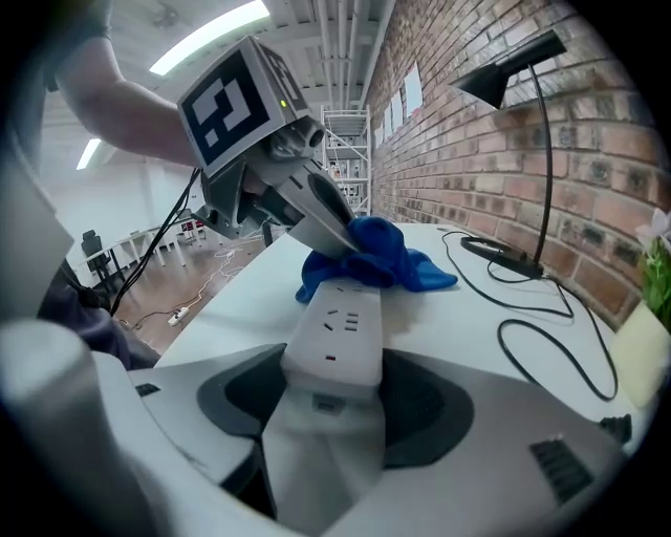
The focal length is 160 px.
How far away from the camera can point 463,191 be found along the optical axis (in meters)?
0.436

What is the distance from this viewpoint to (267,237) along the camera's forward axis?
2.122 meters

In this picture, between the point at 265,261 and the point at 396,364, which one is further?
the point at 265,261

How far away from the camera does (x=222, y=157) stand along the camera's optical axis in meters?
0.067

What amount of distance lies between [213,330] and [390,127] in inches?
63.46

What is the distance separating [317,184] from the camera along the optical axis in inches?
5.75

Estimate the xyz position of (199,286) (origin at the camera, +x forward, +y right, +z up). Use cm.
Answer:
(150.5, -156.8, -24.8)

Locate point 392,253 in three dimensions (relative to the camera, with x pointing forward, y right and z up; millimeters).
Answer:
(142, 55, 12)

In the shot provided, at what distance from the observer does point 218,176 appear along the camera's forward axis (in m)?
0.077

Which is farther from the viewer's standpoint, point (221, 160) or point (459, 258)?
point (459, 258)

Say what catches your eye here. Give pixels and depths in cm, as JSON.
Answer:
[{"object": "cloth", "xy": [377, 257], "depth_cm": 13.9}, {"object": "white power strip", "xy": [338, 325], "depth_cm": 9.7}]

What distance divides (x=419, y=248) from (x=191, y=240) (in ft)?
16.750

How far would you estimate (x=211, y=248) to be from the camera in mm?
2719

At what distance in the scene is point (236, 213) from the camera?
9.9 cm

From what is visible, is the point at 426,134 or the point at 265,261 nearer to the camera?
the point at 265,261

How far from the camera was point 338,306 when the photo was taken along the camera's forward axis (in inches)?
4.23

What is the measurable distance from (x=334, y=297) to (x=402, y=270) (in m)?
0.082
